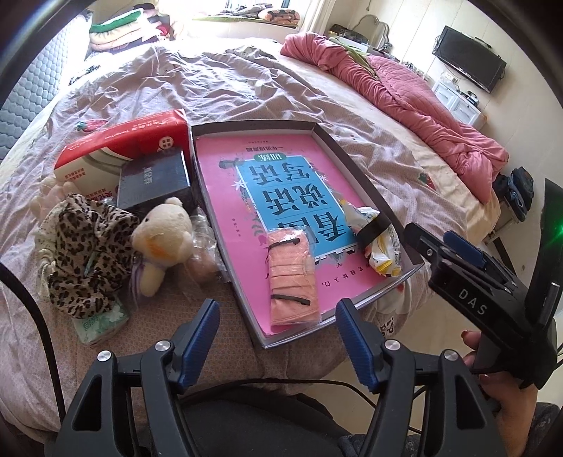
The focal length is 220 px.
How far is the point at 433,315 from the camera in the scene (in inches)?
32.55

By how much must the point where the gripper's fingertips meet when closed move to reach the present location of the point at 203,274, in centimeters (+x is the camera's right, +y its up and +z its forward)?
(-5.9, 1.2, 3.1)

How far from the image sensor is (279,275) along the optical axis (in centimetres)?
19.2

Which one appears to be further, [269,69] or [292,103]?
[269,69]

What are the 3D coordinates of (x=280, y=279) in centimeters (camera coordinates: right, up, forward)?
(0.1, -3.0, 19.0)

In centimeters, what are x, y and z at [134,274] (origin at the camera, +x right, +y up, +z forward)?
(-11.9, -2.4, 14.8)

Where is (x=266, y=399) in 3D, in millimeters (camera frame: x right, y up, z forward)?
(-12, -146, 167)

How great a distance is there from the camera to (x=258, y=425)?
132mm

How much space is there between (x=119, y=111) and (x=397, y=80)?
1.067 meters

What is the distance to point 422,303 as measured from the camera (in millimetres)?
289

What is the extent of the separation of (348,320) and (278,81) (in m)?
0.651

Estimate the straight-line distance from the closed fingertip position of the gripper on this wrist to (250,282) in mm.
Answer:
76

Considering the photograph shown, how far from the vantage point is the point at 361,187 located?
0.301 m

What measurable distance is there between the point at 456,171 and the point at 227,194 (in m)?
0.792

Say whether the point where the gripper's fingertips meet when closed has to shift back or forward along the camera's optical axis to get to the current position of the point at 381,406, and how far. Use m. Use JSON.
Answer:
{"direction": "back", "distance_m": 0.084}

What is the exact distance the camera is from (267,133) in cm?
32.7

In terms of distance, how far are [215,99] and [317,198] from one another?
335mm

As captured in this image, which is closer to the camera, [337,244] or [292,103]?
[337,244]

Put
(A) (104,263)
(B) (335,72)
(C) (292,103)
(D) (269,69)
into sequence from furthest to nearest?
1. (B) (335,72)
2. (D) (269,69)
3. (C) (292,103)
4. (A) (104,263)

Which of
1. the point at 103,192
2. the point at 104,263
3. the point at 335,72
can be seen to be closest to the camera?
the point at 104,263

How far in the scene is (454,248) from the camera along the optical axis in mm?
173

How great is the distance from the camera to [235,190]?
253 millimetres

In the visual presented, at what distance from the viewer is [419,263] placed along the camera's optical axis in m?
0.236

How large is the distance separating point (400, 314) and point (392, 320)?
17mm

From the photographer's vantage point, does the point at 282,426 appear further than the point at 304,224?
No

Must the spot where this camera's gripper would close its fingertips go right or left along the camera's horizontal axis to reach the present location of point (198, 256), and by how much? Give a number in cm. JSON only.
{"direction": "left", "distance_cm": 6.2}

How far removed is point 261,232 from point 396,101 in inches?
31.41
